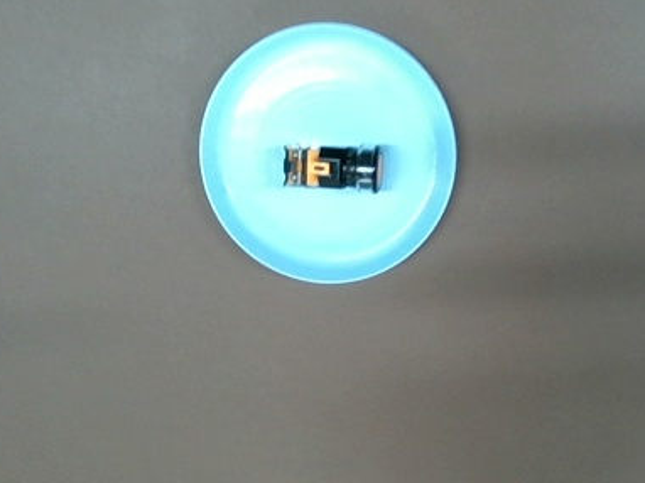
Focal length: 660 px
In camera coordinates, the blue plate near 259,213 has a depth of 49.5 centimetres.
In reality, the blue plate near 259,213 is 18.5 centimetres wide.
